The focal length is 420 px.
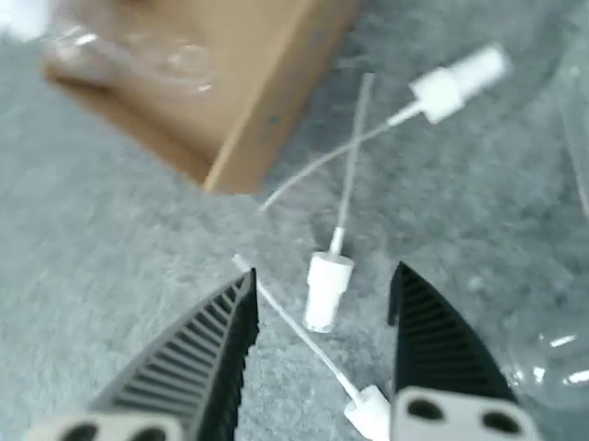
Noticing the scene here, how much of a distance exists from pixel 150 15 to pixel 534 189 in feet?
0.865

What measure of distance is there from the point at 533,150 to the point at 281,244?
14.4 cm

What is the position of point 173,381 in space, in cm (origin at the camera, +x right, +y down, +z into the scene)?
(-2.5, 3.3, 8.7)

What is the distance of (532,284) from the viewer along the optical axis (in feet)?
0.699

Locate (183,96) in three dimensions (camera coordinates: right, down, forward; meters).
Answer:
(-0.077, -0.086, 0.291)

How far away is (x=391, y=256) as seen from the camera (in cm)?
23.5

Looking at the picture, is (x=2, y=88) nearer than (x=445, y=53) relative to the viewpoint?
No

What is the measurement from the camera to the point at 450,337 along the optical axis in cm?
9.5

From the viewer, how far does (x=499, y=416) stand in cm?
7.2

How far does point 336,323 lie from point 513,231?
0.356ft

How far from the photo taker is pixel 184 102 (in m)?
0.291

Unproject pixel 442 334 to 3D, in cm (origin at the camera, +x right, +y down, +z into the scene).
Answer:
(3.3, 2.6, 9.6)

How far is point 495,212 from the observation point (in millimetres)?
214

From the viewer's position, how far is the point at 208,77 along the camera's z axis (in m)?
0.282

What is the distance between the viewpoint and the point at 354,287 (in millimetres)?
243

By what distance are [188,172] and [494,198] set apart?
0.177 m

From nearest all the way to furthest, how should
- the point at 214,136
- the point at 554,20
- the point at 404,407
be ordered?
the point at 404,407, the point at 554,20, the point at 214,136

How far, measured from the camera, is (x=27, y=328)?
1.248 feet

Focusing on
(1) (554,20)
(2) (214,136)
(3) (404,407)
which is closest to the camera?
(3) (404,407)

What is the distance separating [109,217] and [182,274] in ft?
0.276

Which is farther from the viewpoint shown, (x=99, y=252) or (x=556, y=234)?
(x=99, y=252)

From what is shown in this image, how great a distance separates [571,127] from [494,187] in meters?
0.043

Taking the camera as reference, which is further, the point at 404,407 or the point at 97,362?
the point at 97,362
